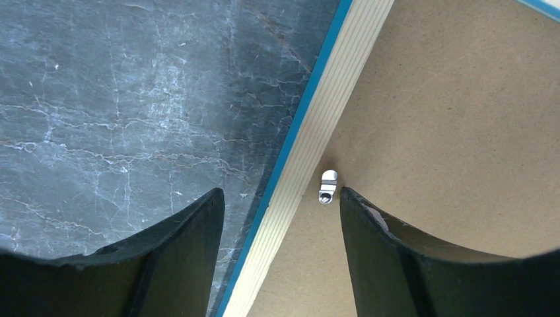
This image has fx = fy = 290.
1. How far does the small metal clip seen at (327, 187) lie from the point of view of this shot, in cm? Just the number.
15.1
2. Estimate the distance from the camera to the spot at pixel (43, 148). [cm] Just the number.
14.2
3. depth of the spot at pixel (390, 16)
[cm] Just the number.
12.0
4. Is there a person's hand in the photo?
No, there is no person's hand in view.
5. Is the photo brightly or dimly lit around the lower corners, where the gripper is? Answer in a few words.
Dark in the lower corners
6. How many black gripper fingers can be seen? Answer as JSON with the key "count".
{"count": 2}
